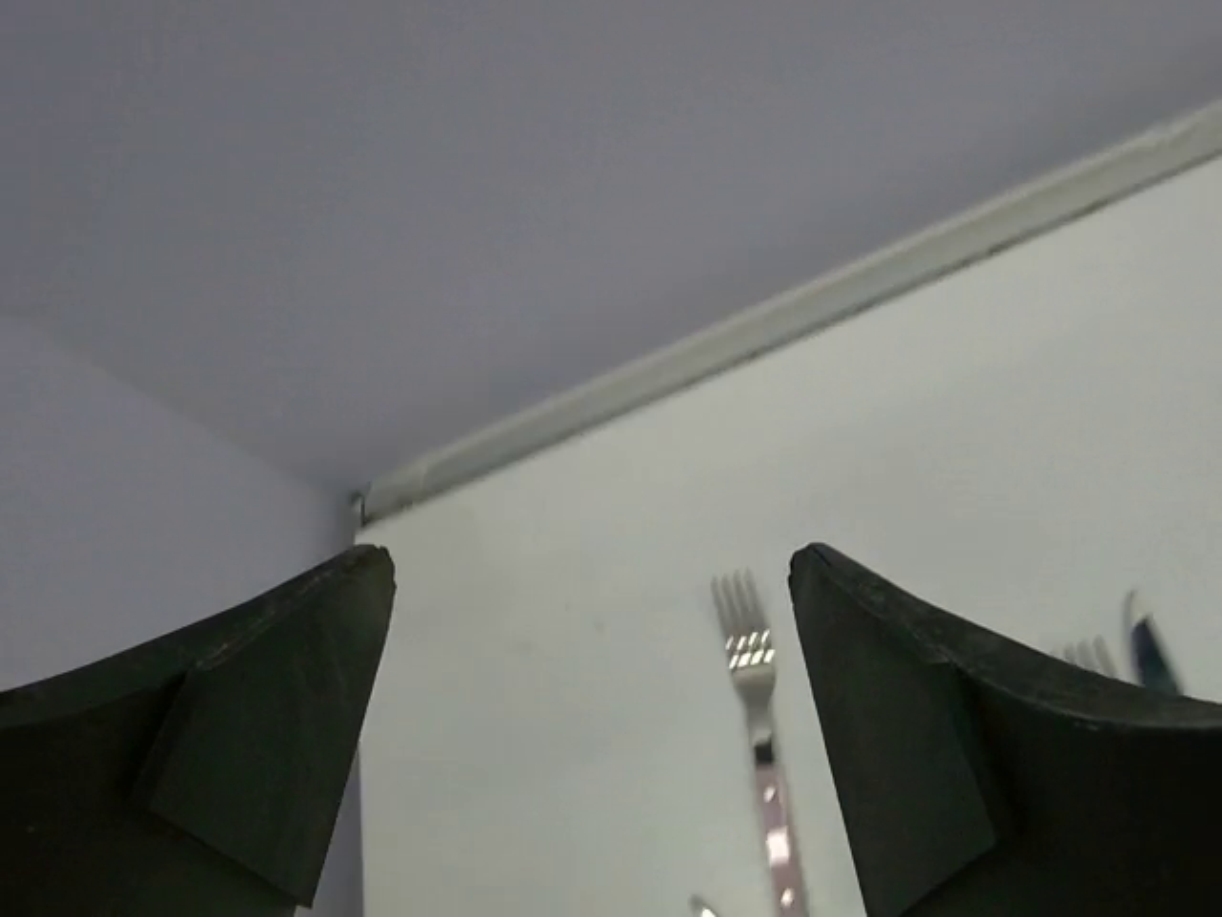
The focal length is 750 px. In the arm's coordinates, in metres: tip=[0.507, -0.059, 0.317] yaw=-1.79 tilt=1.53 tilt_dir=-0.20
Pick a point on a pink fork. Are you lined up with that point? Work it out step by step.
Pink fork: at (760, 742)
Where the gripper would land if it went straight down: (835, 826)
Offset right in the image: about -0.031 m
Offset up in the image: about 0.043 m
Image right, in the arm's axes = (cos(yaw), sin(yaw)) = (cos(-1.79), sin(-1.79)) = (-0.217, -0.976)
Image up, in the arm's axes = (-sin(yaw), cos(yaw)) = (0.976, -0.217)
Move = offset right * image right + offset up * image up = -0.031 * (-0.217, -0.976) + 0.043 * (0.976, -0.217) = (0.049, 0.021) m
Target = tip + move = (0.507, -0.059) + (0.049, 0.021) = (0.556, -0.038) m
Distance to move = sqrt(0.049^2 + 0.021^2) = 0.053 m
Lined up (within 0.02 m)? 0.053 >= 0.02, so no
